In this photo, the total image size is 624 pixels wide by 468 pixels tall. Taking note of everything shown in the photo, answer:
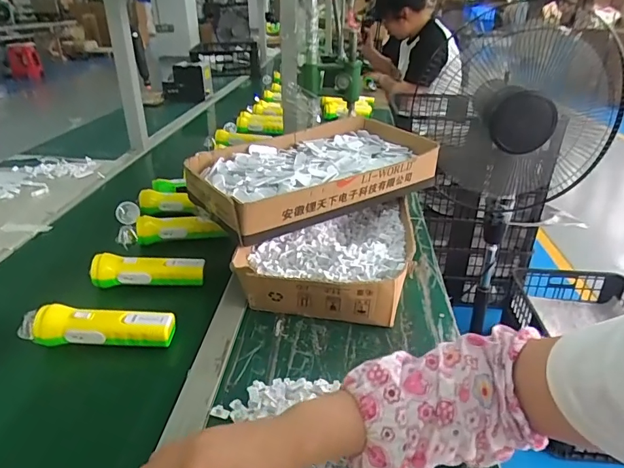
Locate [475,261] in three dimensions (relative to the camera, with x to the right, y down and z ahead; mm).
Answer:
(655, 109, 1778)

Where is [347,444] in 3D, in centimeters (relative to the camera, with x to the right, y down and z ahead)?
(3.0, 17.6, 36.9)

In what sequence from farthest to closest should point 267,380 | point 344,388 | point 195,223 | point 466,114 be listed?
point 466,114 > point 195,223 > point 267,380 > point 344,388

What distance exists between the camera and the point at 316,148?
2.767ft

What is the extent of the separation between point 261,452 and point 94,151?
3.557 ft

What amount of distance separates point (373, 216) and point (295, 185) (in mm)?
211

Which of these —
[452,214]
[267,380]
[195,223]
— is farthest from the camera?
[452,214]

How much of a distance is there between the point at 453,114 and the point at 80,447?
1.40 m

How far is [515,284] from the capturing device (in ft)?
5.45

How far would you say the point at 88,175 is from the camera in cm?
107.3

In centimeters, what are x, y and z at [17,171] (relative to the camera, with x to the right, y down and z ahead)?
(-71.4, -15.2, 107.7)

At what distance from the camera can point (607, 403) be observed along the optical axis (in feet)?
0.95

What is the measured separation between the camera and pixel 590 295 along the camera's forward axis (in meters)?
1.66

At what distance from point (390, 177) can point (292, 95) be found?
51.7 centimetres

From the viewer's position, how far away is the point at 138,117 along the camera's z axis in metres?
1.23

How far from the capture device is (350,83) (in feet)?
3.66

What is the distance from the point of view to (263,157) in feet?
2.63

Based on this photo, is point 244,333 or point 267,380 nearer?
point 267,380

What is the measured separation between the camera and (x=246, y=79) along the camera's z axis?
2.47m

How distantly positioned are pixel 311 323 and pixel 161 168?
1.46 meters

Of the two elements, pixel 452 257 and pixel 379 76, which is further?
pixel 379 76

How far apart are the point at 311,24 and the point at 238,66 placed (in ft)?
5.08

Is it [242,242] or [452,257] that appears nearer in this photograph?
[242,242]
